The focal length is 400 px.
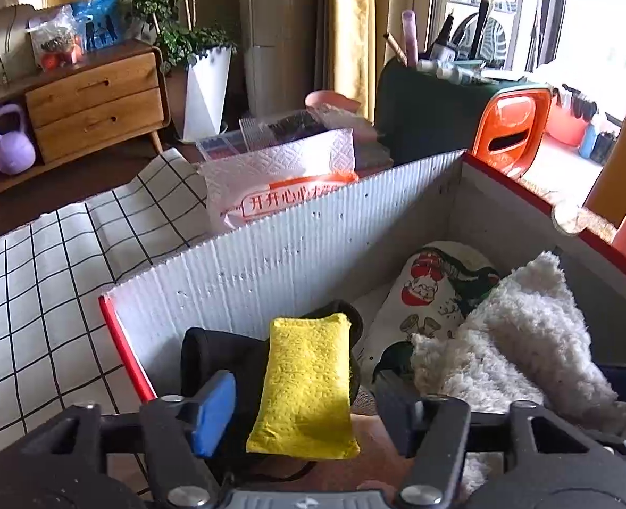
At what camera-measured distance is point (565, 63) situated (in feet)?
6.72

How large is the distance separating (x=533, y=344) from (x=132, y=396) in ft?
0.80

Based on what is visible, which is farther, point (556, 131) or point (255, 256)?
point (556, 131)

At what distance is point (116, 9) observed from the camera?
1262mm

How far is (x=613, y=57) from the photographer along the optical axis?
68.84 inches

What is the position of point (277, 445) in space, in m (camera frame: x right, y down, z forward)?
(-0.012, 0.066, 0.128)

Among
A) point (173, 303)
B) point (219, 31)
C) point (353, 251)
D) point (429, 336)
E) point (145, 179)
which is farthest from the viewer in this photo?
point (219, 31)

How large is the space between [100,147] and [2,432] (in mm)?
1341

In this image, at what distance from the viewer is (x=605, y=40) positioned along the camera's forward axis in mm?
1747

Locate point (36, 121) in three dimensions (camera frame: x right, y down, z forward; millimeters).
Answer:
(-946, -481, 1083)

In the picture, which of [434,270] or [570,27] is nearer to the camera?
[434,270]

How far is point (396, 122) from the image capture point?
40.8 centimetres

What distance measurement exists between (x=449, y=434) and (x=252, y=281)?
165 mm

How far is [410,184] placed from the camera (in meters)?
0.27

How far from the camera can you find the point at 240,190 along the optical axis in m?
0.28

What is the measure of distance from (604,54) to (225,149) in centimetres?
267.9

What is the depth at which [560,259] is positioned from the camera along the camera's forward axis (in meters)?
0.24

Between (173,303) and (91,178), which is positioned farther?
(91,178)

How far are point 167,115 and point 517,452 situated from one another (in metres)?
1.56

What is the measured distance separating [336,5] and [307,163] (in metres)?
1.23

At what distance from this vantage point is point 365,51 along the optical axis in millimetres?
1359

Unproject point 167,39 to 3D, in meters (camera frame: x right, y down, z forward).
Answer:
(-0.517, -0.787, 1.229)

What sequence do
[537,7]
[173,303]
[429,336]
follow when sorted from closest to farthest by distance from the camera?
[173,303], [429,336], [537,7]
